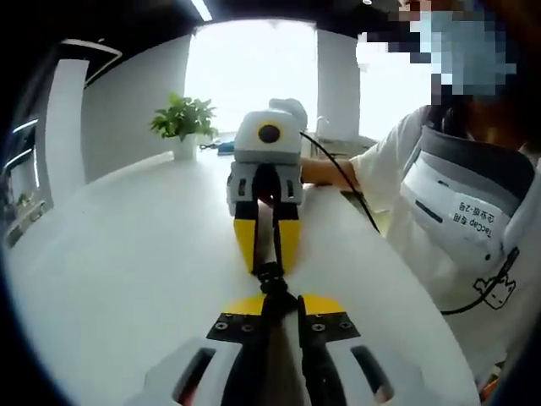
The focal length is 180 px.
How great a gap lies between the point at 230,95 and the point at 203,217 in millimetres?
2353

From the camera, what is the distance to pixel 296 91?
1.969m

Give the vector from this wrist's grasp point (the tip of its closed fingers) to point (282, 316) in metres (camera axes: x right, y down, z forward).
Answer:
(0.005, 0.030, -0.004)

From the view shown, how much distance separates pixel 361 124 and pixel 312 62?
1122 mm

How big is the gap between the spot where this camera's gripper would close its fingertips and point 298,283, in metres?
0.037

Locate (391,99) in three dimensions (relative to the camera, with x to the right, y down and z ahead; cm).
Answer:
(158.3, -157.5, 177.0)

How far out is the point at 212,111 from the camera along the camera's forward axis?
2.798 feet

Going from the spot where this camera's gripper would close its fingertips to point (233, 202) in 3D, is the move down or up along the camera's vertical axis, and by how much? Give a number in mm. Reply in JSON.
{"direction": "up", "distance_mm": 60}

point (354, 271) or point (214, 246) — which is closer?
point (354, 271)

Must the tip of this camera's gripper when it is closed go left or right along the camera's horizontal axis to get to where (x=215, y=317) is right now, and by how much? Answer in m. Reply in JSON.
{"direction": "left", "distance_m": 0.047}

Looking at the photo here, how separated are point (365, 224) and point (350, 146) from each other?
2208 mm

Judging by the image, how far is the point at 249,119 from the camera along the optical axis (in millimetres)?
176

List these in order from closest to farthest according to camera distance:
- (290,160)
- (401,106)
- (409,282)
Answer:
(409,282)
(290,160)
(401,106)

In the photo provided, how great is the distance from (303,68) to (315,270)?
258.5 centimetres

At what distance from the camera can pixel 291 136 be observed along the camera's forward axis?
7.42 inches

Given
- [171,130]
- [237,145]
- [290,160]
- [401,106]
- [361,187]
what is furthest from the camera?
[401,106]

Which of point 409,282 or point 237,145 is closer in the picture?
point 409,282

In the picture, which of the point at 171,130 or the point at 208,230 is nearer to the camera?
the point at 208,230

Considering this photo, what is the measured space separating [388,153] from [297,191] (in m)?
0.227

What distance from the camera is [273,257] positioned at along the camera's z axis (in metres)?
0.184

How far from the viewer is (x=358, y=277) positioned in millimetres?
154

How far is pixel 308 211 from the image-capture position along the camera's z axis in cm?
28.5

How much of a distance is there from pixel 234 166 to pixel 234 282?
5.36 inches

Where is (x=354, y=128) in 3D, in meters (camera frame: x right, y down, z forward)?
(1.045, -1.142, 2.133)

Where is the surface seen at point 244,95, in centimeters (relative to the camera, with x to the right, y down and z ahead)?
(-45.2, -153.1, 196.6)

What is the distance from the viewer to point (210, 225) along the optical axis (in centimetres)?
23.9

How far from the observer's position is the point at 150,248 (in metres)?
0.181
